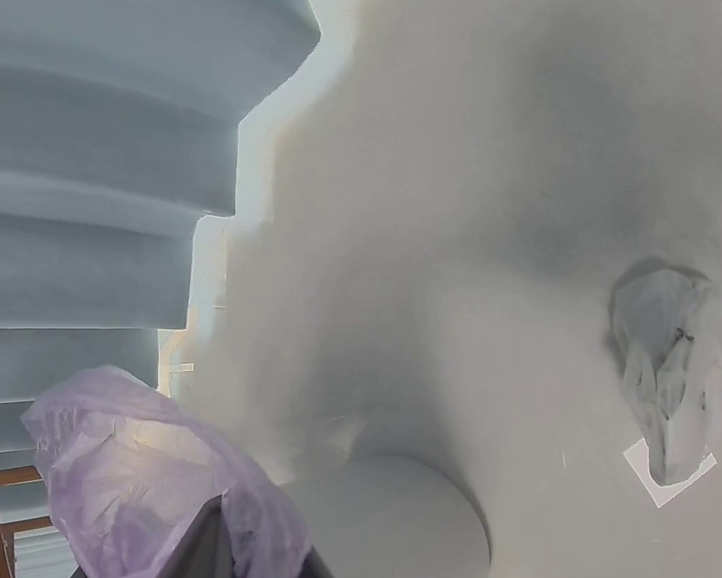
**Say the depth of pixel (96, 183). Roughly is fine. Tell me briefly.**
About 29cm from the camera.

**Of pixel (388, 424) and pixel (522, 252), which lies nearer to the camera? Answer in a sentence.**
Pixel (522, 252) is closest.

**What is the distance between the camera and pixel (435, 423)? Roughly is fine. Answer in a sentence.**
That's 30cm.

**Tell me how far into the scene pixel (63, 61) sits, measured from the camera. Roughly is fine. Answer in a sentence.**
I'd say 24cm.

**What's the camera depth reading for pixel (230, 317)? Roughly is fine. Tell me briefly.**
48cm.

